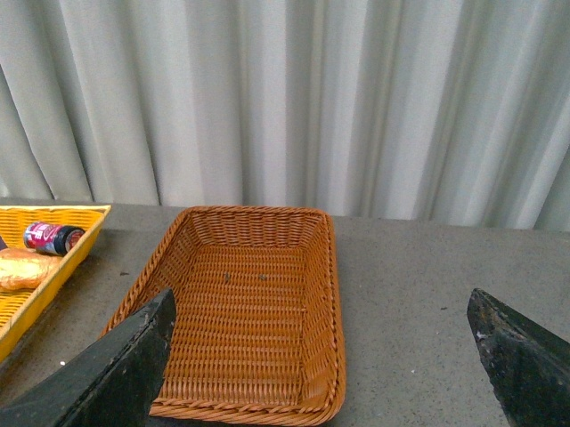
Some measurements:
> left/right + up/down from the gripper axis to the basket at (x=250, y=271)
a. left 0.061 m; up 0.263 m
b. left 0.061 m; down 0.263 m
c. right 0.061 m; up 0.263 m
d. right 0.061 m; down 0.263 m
b
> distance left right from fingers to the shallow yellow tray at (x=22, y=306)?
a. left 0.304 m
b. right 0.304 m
a
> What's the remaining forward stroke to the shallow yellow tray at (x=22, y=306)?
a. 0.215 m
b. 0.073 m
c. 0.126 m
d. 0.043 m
a
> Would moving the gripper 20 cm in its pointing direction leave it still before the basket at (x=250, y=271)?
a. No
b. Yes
b
